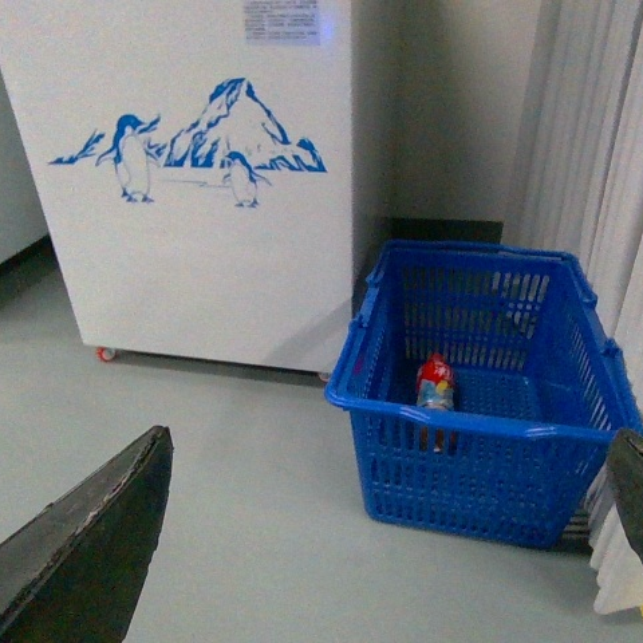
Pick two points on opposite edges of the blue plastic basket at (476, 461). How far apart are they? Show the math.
True size ≈ 32.4 cm
Edges: (333, 373), (637, 411)
Size in the image = √((637 − 333)² + (411 − 373)²) = 306 px
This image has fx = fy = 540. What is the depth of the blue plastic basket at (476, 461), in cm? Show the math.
Depth = focal length × true size ÷ size in the image = 540 × 32.4 ÷ 306 = 57.2 cm
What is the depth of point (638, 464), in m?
0.091
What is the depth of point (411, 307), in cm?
94.5
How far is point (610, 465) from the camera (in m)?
0.101
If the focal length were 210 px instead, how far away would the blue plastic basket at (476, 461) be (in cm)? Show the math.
Depth = focal length × true size ÷ size in the image = 210 × 32.4 ÷ 306 = 22.2 cm
